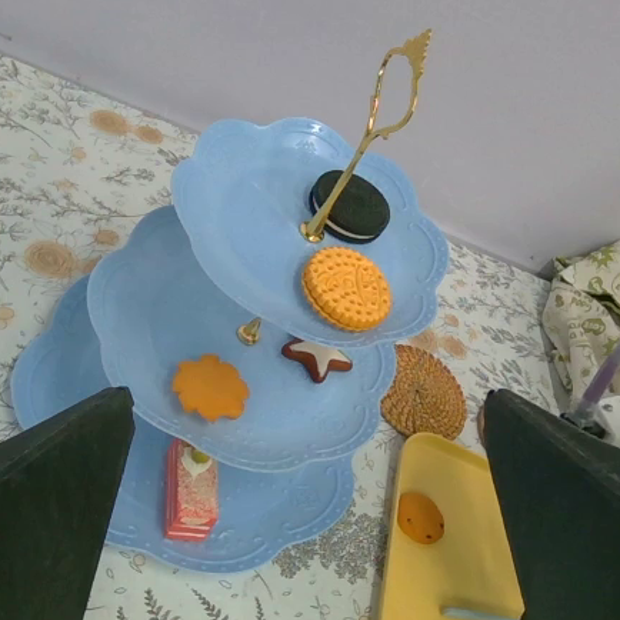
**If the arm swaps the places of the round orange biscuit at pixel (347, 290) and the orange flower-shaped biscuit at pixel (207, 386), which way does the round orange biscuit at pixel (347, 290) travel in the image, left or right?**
left

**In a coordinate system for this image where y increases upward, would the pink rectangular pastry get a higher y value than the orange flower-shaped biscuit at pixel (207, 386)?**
no

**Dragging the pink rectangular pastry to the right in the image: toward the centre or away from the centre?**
toward the centre

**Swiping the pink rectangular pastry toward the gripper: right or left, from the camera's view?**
right

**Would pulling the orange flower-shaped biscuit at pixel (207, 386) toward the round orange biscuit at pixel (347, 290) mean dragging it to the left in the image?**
no

